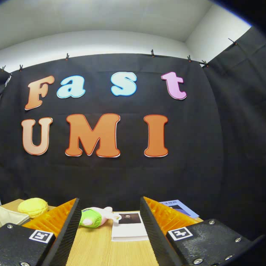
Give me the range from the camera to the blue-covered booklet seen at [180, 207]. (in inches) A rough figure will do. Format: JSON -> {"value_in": 21}
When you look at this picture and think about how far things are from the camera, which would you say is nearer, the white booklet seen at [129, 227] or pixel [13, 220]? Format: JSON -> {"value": "pixel [13, 220]"}
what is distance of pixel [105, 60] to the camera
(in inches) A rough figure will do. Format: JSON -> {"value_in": 42}
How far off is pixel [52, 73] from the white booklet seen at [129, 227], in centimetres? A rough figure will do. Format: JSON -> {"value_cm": 140}
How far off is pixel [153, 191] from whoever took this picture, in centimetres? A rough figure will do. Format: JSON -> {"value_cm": 81}
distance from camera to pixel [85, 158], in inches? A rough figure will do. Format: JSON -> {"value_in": 32}
